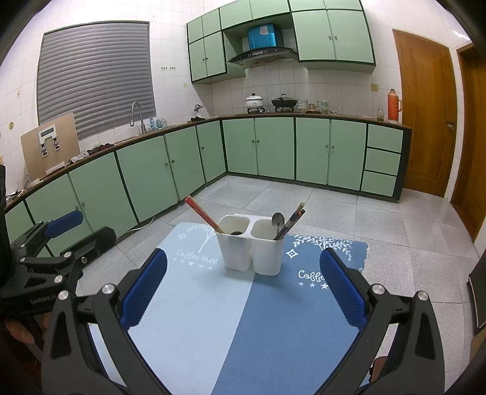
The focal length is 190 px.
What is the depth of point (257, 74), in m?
2.16
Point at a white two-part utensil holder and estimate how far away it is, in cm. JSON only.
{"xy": [257, 244], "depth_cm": 37.5}
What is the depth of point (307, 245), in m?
0.49
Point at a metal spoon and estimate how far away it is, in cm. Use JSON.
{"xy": [277, 218], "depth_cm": 40.7}
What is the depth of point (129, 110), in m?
1.64
